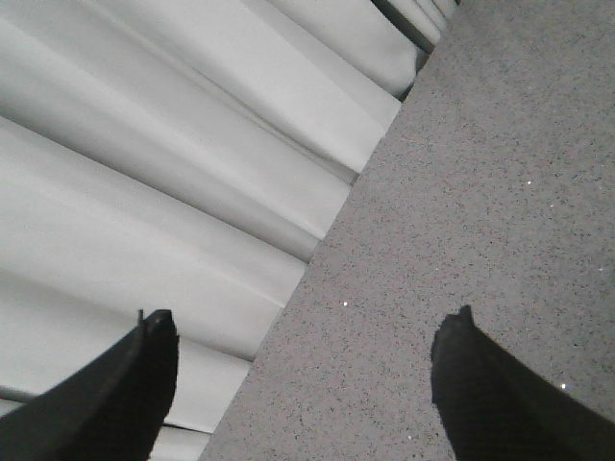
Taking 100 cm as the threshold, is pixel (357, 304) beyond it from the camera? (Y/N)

N.

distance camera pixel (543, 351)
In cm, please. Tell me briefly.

From where the picture was taken, pixel (543, 351) is about 41.9 cm away.

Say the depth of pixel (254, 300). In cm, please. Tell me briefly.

Pixel (254, 300) has a depth from the camera of 62.9 cm.

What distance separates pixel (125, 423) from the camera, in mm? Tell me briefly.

Measured from the camera, pixel (125, 423) is 83 mm away.

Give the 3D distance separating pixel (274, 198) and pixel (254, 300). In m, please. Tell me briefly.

Pixel (274, 198) and pixel (254, 300) are 0.139 m apart.

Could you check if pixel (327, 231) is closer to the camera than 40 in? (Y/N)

Y.

